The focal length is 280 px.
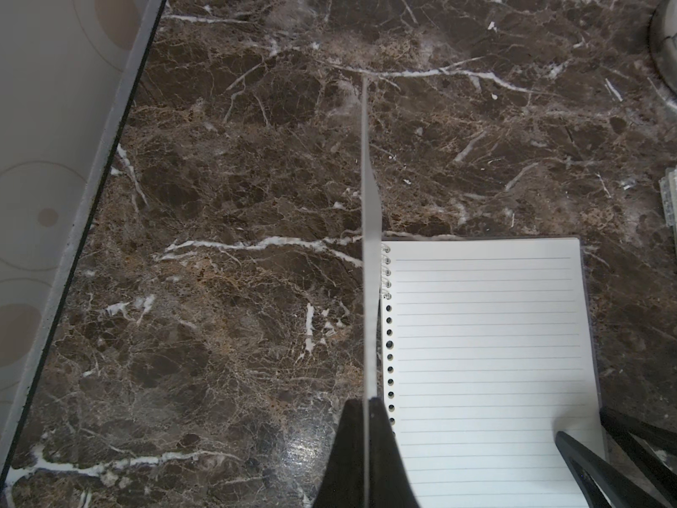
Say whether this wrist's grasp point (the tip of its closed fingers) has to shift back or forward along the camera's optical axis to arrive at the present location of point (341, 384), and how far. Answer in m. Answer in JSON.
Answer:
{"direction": "forward", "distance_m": 0.150}

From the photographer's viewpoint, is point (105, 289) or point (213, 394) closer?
point (213, 394)

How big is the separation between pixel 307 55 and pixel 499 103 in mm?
200

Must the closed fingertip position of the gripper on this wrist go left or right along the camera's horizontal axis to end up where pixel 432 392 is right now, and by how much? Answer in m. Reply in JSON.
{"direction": "right", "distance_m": 0.072}

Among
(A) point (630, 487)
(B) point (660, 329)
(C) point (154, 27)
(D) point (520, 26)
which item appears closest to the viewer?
(A) point (630, 487)

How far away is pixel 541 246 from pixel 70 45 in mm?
491

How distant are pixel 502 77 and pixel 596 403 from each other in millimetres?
292

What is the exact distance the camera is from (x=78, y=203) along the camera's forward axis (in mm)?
340

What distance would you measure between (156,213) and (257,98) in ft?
0.471

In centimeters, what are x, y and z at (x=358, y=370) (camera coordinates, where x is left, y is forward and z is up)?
(-1.8, 24.5, -9.4)

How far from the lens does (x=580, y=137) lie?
255 mm

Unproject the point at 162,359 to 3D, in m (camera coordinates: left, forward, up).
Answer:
(0.153, 0.264, -0.087)

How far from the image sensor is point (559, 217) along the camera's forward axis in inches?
9.69

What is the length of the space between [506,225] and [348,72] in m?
0.210

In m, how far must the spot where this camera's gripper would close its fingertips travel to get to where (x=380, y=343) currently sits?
0.155

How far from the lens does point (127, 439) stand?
25.7cm

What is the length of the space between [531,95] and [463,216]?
5.42 inches

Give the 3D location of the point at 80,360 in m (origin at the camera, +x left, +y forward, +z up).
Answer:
(0.226, 0.272, -0.088)

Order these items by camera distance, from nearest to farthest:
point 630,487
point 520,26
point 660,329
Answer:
1. point 630,487
2. point 660,329
3. point 520,26

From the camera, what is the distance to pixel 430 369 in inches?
9.36

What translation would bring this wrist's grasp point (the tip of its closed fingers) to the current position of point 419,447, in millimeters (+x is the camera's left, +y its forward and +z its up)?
(-59, 135, -100)

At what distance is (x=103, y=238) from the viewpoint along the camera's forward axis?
287 millimetres

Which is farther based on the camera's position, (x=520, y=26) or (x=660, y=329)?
(x=520, y=26)

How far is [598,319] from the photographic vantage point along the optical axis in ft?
0.755

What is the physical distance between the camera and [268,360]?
0.254 m

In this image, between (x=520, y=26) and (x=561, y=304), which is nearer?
(x=561, y=304)

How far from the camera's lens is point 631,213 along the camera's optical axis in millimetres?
240
